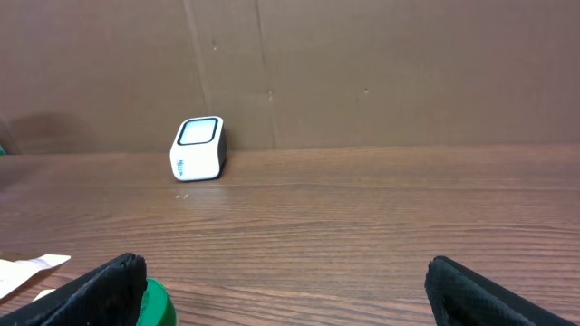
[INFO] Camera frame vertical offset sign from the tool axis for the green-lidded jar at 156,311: Down.
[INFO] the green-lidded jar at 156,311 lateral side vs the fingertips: Left.
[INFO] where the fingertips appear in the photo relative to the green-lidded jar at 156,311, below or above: Above.
